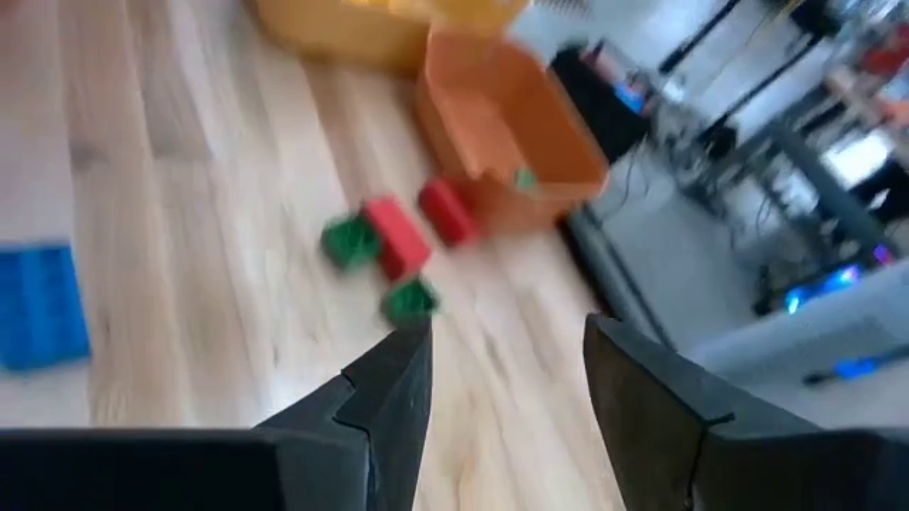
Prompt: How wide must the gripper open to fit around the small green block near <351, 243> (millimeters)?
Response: 39 mm

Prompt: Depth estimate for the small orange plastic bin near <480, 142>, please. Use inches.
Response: 19.9 in

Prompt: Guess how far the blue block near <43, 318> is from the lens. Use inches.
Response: 8.9 in

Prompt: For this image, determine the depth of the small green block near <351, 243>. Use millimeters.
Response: 338 mm

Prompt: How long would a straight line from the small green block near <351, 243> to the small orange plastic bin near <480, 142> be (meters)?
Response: 0.227 m

